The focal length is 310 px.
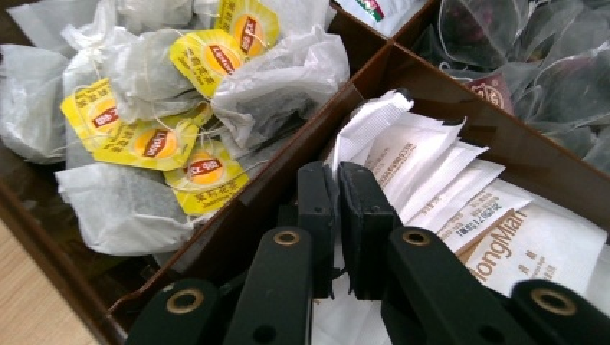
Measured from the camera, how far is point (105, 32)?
137 millimetres

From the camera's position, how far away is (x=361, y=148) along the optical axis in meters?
0.106

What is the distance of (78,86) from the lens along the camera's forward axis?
129mm

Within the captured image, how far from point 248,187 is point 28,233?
5.8cm

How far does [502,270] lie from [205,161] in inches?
4.33

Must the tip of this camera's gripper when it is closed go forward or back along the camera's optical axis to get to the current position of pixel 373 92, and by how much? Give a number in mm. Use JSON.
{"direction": "forward", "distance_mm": 22}

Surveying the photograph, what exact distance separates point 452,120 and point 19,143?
15.9 centimetres

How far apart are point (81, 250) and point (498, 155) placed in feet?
0.477

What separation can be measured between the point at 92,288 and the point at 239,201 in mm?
44

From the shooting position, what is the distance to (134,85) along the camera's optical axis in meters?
0.103

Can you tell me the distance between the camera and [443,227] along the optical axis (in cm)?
10.5

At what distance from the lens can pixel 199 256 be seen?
98 millimetres

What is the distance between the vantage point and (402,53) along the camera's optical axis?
117 mm

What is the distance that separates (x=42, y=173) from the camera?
122mm

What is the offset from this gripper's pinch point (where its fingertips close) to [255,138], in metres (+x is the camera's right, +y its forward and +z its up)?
(-0.029, 0.008, 0.021)

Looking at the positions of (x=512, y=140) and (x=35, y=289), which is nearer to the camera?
(x=512, y=140)

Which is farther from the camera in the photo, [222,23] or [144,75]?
[222,23]

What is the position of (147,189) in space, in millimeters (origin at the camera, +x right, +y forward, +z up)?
(-54, 107, -6)

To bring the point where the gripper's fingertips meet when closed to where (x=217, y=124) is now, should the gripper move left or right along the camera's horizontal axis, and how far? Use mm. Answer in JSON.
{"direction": "left", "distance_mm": 45}

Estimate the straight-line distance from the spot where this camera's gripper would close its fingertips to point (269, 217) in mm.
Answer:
26

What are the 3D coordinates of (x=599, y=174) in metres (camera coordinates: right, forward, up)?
(0.094, 0.099, -0.001)

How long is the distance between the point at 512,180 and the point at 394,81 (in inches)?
2.38

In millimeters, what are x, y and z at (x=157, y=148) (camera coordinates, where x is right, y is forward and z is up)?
(-55, 115, 9)

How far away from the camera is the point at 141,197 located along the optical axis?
0.343ft

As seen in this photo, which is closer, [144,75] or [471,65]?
[144,75]
